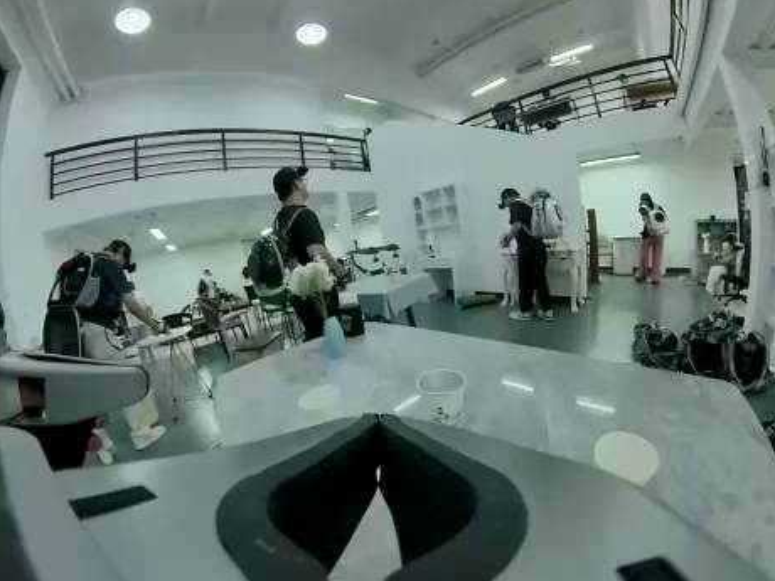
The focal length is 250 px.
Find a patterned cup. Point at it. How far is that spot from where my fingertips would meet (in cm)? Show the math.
Where the fingertips would meet: at (364, 413), depth ≈ 10.7 cm
Patterned cup: at (442, 394), depth ≈ 34.6 cm
Ahead = object depth - fingertip depth = 34.6 - 10.7 = 23.9 cm
Right of the fingertips ≈ 9.6 cm
Down from the fingertips ≈ 9.2 cm
Straight-line distance = √(ahead² + right² + down²) = √(23.9² + 9.6² + 9.2²) = 27.3 cm
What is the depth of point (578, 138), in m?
3.298
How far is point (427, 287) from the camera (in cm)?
204.5
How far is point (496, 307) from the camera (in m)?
3.342
